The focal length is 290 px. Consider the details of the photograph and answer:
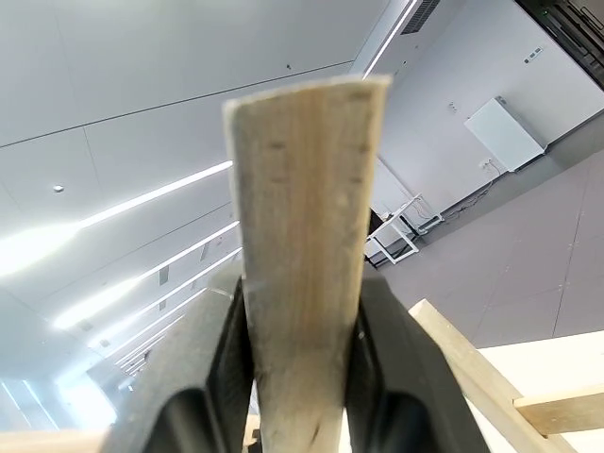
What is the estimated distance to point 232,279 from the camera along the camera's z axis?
0.07 m

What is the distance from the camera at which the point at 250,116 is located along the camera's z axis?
0.05 m

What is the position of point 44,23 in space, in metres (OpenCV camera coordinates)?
(-1.217, -1.045, 1.315)

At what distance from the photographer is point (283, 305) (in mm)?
64

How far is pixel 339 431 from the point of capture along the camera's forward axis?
0.265 ft

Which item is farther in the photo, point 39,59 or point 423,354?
point 39,59

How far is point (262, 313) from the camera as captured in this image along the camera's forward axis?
6.5cm

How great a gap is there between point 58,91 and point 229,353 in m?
2.25

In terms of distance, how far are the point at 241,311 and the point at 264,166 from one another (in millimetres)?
35

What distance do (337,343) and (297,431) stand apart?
0.108 ft

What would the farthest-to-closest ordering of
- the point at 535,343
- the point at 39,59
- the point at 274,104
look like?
the point at 39,59 > the point at 535,343 > the point at 274,104

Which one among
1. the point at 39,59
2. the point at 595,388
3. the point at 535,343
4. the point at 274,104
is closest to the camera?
the point at 274,104

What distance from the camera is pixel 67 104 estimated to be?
1.70 metres

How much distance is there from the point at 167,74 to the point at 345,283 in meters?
2.42

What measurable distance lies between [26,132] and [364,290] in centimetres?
238.3

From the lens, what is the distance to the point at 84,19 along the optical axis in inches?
55.76

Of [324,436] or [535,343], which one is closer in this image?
[324,436]

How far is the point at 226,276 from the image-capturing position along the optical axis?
7.5 cm

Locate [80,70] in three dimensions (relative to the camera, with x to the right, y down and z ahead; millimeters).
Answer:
(-1240, -972, 1600)

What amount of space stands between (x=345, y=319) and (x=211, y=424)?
1.36 inches

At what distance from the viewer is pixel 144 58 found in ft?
5.85

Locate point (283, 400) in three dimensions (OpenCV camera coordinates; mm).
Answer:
(-4, 41, 75)

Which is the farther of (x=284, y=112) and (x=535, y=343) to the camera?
(x=535, y=343)
